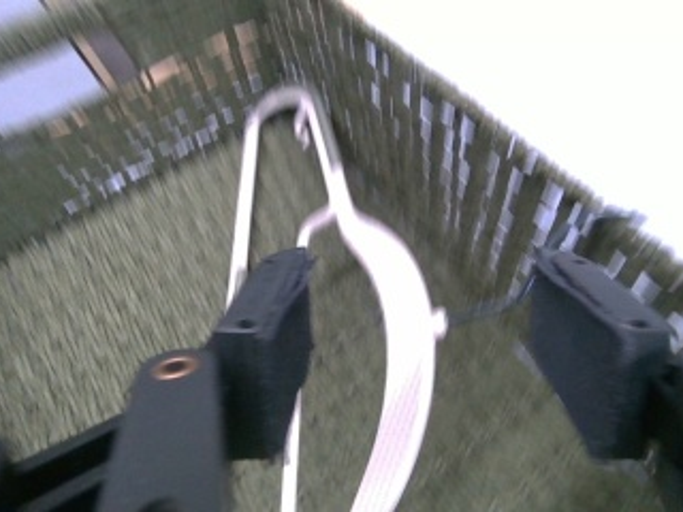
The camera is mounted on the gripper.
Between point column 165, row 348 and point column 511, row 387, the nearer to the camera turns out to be point column 511, row 387.
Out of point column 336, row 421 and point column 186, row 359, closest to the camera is point column 186, row 359.
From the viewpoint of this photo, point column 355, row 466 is 20.6 cm away.
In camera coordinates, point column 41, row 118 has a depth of 26.8 cm.
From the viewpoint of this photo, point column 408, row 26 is 38.8 cm away.
